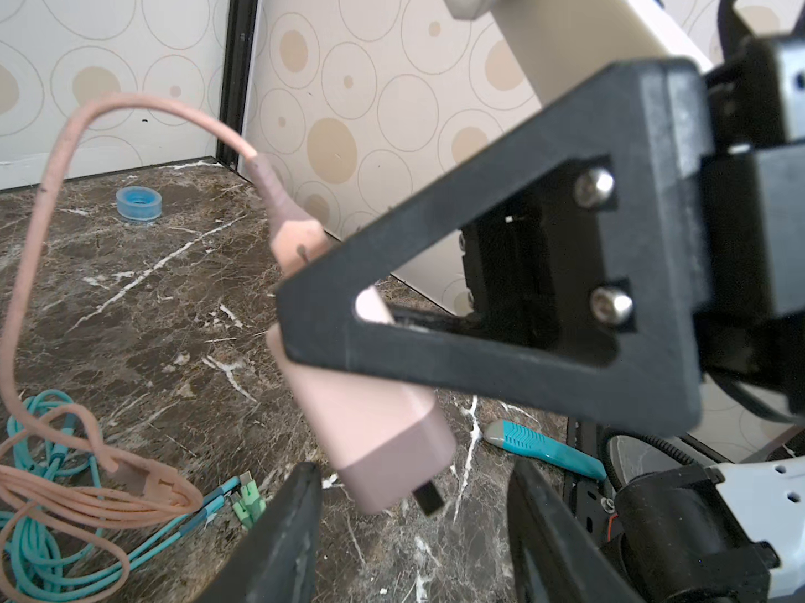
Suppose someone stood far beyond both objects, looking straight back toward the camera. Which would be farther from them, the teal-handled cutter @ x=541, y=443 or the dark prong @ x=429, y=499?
the dark prong
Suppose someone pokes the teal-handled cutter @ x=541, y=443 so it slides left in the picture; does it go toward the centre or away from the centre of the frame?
toward the centre
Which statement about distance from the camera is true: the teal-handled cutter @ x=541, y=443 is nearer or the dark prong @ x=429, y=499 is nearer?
the dark prong is nearer
